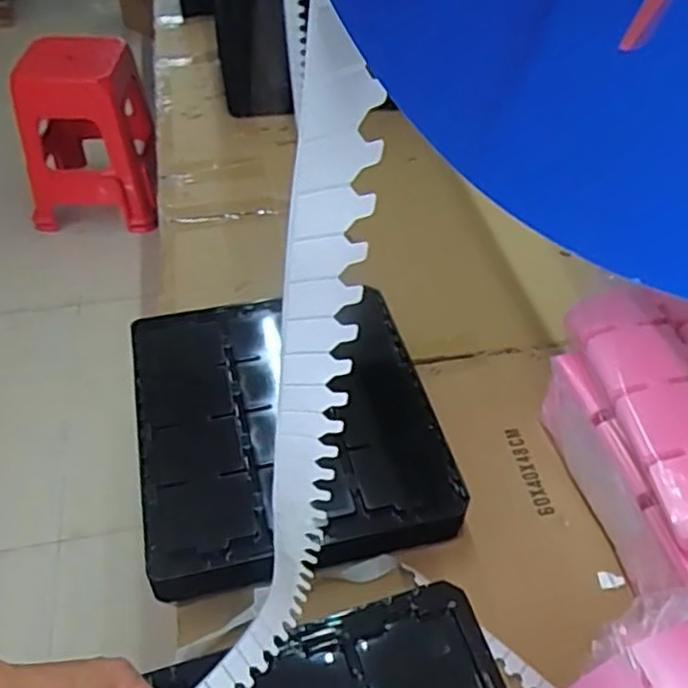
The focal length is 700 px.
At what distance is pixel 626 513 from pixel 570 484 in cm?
12.7

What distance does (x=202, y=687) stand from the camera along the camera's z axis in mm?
540

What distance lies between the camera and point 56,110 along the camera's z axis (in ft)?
6.834

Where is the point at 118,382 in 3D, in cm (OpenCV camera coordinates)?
(-65.6, 11.3, 202.5)

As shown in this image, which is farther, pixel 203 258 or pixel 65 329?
pixel 65 329

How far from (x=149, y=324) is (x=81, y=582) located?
2.890ft

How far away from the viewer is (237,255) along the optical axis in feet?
3.746

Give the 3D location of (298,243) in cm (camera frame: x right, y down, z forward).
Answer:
(-1.5, -3.4, 23.5)

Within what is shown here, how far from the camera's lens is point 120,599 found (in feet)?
5.047

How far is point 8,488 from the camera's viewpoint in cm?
187.8

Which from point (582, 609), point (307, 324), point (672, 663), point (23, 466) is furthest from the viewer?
point (23, 466)

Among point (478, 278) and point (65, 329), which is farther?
point (65, 329)

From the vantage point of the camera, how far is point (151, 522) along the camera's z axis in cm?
72.5

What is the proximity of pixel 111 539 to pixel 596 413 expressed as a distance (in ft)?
3.891

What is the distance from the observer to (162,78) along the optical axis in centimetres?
153.0

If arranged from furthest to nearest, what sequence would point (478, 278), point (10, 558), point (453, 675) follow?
1. point (10, 558)
2. point (478, 278)
3. point (453, 675)

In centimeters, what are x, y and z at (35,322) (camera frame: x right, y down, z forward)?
(-92.3, -6.5, 207.7)

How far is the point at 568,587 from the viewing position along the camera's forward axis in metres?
0.761

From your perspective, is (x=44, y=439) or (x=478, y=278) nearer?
(x=478, y=278)

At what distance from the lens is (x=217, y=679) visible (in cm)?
53.9

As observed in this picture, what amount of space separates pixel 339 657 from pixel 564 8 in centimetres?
59.5

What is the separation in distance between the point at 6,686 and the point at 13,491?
5.087 feet

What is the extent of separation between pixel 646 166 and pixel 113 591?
5.309ft
